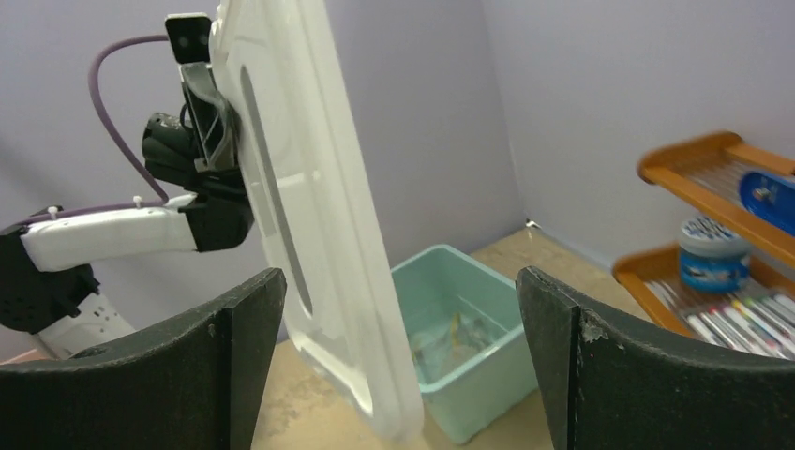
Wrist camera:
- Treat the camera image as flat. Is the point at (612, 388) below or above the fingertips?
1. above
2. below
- 2
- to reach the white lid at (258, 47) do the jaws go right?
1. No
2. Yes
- 1
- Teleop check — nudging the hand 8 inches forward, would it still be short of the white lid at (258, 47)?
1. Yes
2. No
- 2
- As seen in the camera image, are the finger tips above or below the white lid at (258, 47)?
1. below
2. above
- 1
